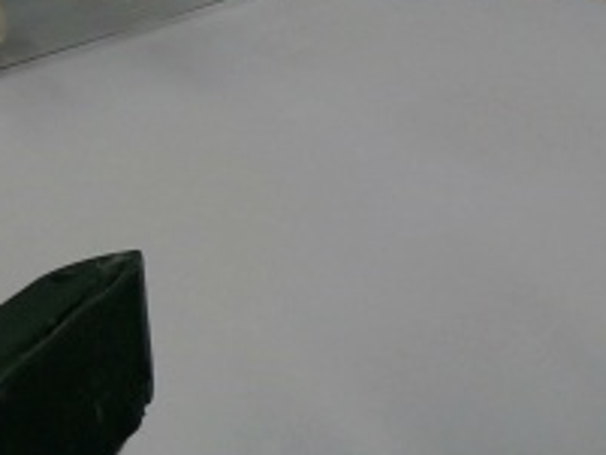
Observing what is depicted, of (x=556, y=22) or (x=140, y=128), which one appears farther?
(x=556, y=22)

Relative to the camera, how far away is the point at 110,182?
306 mm

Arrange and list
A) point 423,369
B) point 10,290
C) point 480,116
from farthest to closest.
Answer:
point 480,116 > point 10,290 > point 423,369

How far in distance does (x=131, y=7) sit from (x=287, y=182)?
0.223m

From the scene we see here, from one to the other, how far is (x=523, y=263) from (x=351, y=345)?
70 mm

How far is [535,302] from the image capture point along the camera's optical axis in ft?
0.696

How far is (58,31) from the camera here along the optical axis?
1.392 feet

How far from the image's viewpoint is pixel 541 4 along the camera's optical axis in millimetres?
418

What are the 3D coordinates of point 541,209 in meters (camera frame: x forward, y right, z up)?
(0.250, 0.095, 0.007)

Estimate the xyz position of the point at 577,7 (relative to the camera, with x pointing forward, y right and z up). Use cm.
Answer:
(40.9, 18.1, 14.6)

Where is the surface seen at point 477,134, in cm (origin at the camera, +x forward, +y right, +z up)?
(30.0, 8.3, 4.4)

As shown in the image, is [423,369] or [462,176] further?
[462,176]

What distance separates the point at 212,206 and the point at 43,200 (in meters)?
0.075

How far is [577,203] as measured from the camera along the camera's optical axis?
251 mm

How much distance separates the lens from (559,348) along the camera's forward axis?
19.6 centimetres

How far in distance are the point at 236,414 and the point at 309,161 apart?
0.441 ft

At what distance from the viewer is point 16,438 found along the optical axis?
6.7 centimetres

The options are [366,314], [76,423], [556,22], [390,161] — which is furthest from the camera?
[556,22]

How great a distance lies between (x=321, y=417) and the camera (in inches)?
7.52

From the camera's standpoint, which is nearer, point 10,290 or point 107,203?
point 10,290

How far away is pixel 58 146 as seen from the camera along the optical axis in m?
0.337

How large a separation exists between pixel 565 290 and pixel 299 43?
0.251 meters

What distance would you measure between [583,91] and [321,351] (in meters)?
0.208
